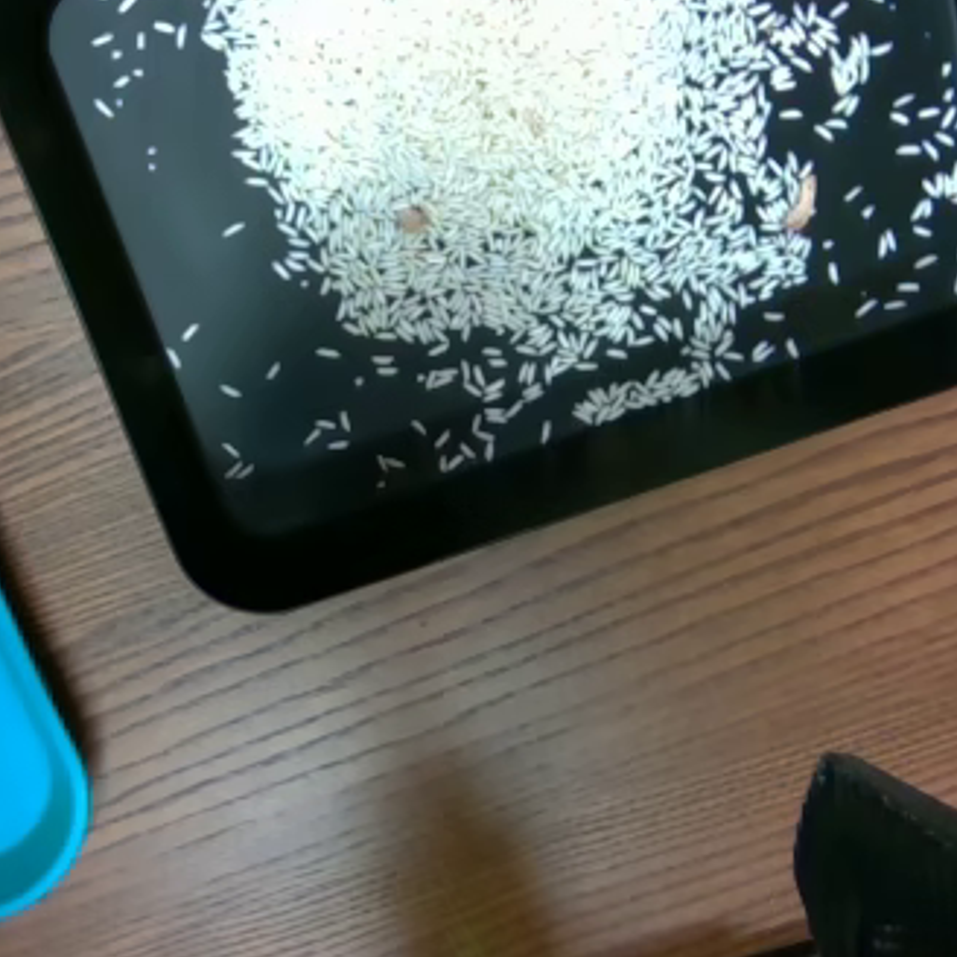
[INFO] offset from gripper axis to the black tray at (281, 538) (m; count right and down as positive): (-0.020, 0.075)
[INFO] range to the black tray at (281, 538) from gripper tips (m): 0.202
